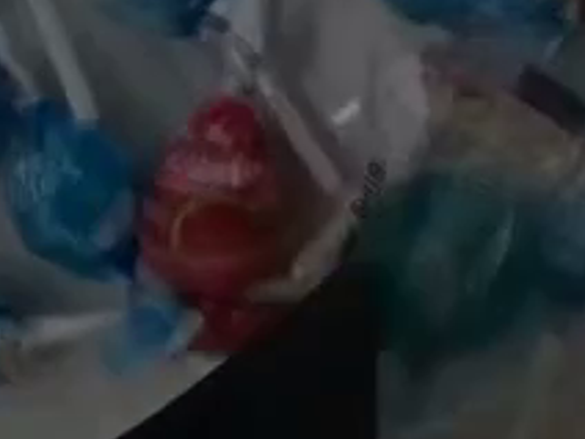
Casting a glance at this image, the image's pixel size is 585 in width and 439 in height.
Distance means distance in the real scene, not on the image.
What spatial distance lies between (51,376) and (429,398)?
2.54 inches

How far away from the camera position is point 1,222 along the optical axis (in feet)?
0.485

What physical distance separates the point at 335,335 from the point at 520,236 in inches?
1.36

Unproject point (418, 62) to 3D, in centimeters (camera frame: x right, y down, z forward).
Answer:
(1.7, -2.1, 11.6)

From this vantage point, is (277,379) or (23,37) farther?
(23,37)

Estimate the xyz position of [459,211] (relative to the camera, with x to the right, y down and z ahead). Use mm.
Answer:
(21, -1, 111)

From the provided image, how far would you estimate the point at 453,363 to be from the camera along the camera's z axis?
11.6 cm

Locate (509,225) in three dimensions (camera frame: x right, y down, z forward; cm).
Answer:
(2.7, 0.1, 10.9)

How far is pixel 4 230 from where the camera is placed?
0.148 meters

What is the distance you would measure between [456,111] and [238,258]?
37 millimetres

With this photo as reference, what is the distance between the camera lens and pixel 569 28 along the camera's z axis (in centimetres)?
10.7

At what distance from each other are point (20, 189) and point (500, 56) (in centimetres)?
7.1

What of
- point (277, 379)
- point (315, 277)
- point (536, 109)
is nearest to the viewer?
point (277, 379)

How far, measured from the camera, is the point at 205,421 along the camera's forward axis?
0.070 metres

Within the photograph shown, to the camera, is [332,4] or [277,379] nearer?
[277,379]

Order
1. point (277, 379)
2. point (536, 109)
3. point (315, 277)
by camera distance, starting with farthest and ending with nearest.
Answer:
point (315, 277) > point (536, 109) > point (277, 379)

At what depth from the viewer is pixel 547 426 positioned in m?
0.126

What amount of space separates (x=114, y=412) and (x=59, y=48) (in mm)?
58

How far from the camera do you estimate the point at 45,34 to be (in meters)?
0.136

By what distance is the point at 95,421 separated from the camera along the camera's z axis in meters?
0.152

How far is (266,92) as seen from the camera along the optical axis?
12.7 cm

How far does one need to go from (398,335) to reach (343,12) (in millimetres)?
46
